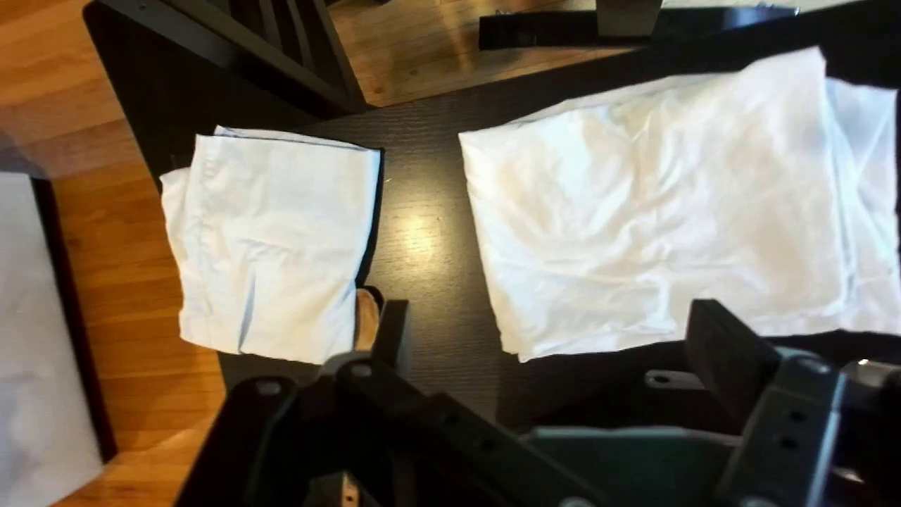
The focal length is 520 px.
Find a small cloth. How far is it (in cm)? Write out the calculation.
Location: (274, 246)
Opposite edges: (247, 353), (276, 131)
Span in pixels = sqrt((276 - 247)^2 + (353 - 131)^2) = 224 px
Real span ≈ 28.2 cm
Depth = focal length * real span / span in pixels = 520 * 28.2 / 224 = 65.5 cm
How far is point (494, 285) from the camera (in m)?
0.562
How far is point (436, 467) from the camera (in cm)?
8.5
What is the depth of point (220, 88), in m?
0.923
